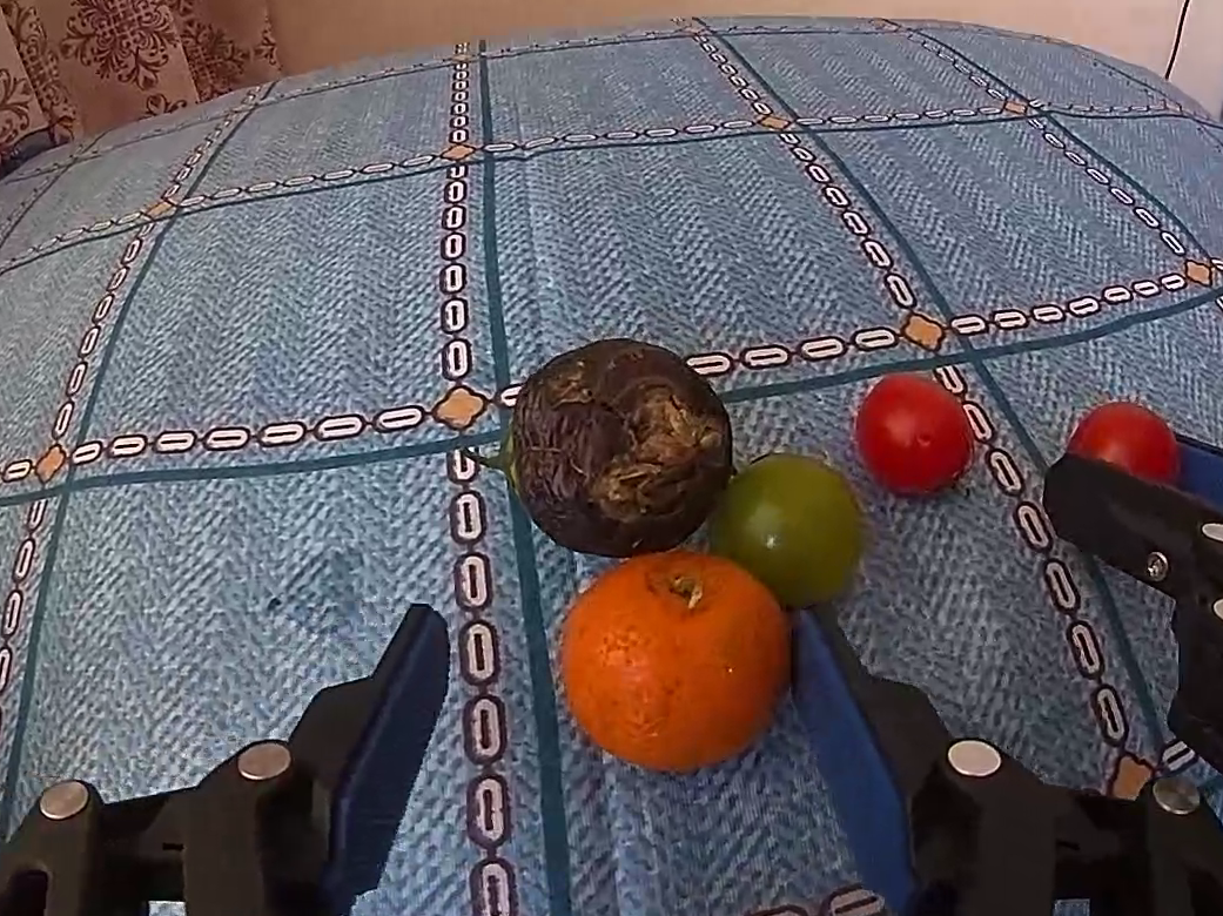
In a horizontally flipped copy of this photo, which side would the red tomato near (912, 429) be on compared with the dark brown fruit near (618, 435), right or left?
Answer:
left
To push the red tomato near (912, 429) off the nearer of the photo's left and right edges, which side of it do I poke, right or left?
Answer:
left
